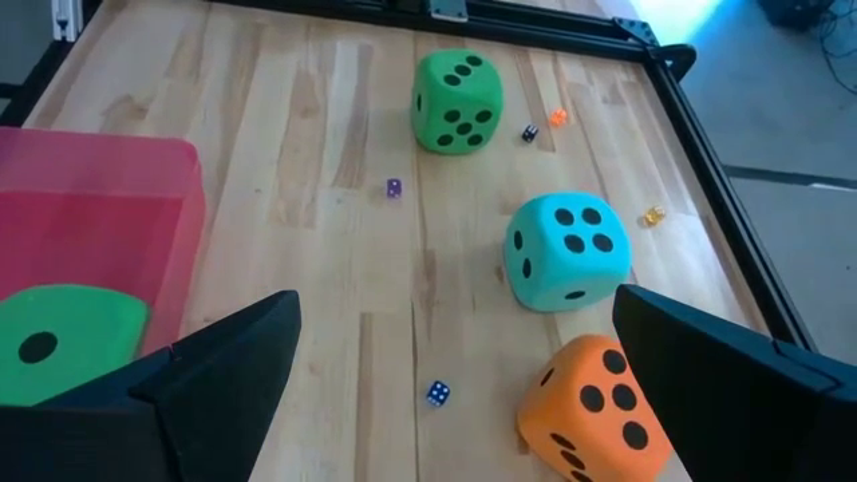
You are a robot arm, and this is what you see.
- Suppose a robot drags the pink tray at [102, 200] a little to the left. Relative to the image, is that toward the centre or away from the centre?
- Away from the centre
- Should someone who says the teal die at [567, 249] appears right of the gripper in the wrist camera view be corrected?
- No
